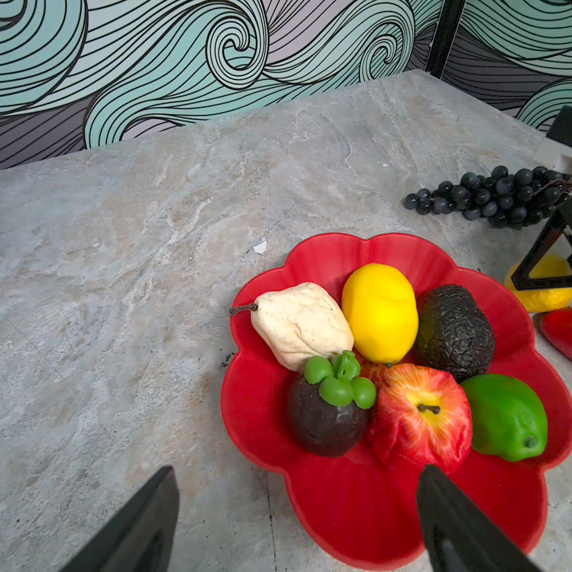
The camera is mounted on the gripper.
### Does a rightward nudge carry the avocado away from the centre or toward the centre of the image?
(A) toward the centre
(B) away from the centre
(B)

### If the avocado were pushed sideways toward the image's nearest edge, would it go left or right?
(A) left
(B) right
(B)

